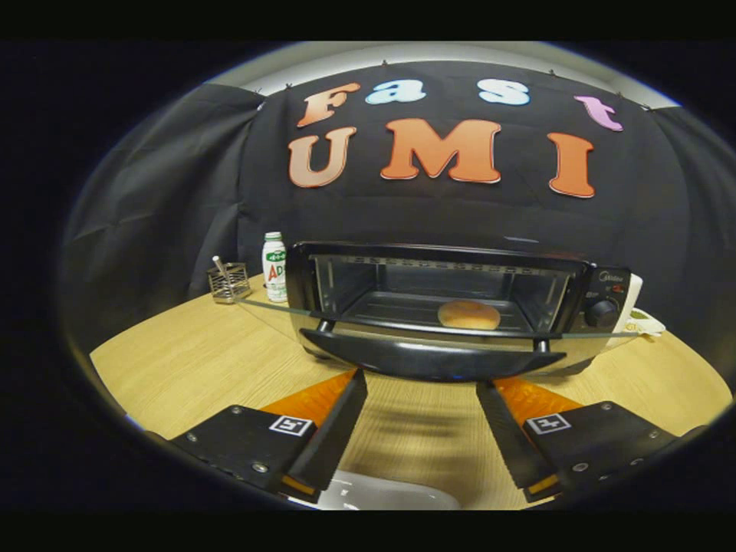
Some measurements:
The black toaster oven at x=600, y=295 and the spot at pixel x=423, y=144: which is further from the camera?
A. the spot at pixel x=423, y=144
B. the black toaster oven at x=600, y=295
A. the spot at pixel x=423, y=144
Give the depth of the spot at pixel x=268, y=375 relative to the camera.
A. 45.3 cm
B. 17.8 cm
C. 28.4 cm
C. 28.4 cm
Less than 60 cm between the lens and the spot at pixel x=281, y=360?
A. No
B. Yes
B. Yes
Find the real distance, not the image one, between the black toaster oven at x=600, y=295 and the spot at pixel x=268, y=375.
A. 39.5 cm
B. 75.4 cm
A. 39.5 cm
